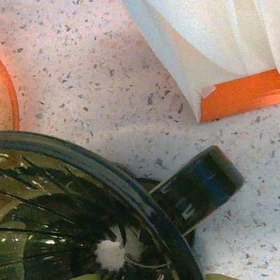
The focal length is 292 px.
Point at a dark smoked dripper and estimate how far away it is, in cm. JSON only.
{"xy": [21, 223], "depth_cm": 12.4}
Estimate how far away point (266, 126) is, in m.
0.136
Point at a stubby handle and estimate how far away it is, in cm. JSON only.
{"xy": [199, 186], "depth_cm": 7.0}
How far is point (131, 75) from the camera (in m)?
0.149
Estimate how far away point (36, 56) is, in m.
0.160
